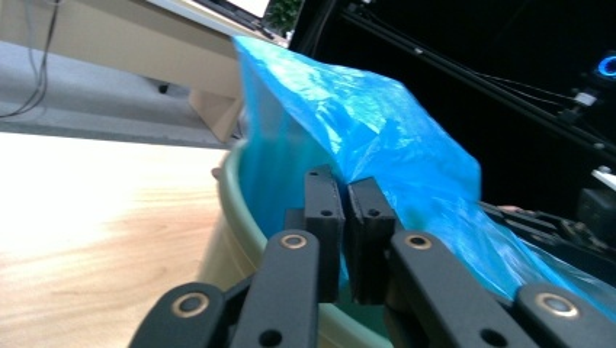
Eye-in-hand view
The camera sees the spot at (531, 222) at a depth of 0.290 metres.
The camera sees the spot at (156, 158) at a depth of 0.498 metres.
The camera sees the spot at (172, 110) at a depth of 2.180 metres.
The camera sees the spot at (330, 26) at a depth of 1.520 metres.
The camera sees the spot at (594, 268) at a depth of 0.249 metres.
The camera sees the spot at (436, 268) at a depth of 0.062 metres.
